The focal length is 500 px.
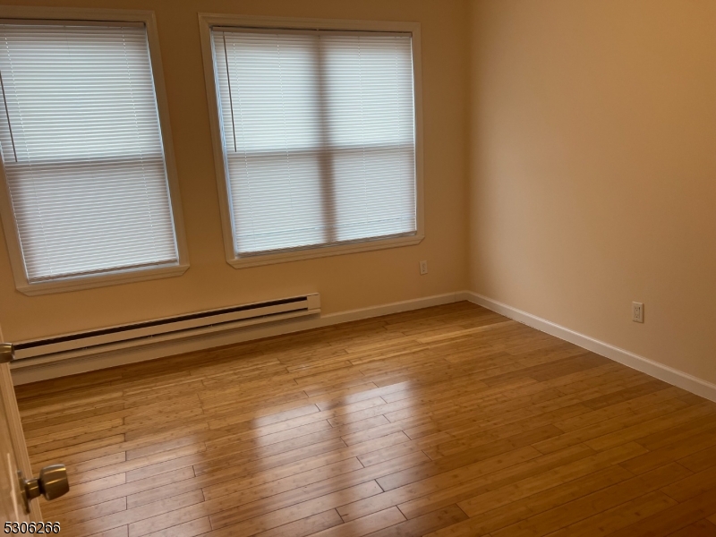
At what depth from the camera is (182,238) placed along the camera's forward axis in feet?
11.8

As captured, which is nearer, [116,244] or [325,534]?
[325,534]

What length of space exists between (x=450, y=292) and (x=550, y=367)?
1.55 meters

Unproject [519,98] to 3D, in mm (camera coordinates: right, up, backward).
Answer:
(1194, 1260, -3717)

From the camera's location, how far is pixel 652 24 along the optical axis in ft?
8.78

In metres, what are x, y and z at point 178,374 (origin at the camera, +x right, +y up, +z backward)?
(-1.21, -0.71, -3.39)

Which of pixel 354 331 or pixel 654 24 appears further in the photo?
pixel 354 331

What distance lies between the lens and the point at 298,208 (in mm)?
3910

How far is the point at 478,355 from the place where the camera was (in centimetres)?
342

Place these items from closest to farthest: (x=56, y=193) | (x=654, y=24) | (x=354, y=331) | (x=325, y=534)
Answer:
1. (x=325, y=534)
2. (x=654, y=24)
3. (x=56, y=193)
4. (x=354, y=331)

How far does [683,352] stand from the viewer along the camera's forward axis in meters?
2.79

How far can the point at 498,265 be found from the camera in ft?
13.9

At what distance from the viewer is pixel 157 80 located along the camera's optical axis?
3346 millimetres

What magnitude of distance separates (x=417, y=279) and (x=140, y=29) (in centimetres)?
282

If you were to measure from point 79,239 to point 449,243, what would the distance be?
2.93m

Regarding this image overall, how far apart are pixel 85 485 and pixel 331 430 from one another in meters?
1.14

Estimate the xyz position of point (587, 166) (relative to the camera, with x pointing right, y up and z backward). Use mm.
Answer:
(1472, 657, -3223)

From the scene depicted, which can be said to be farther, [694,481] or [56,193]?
[56,193]

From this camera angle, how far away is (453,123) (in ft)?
14.1

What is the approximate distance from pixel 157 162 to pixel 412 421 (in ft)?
7.93

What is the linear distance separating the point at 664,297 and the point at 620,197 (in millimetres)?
637

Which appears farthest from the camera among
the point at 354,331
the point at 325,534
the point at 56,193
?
the point at 354,331

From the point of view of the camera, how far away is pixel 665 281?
283 centimetres
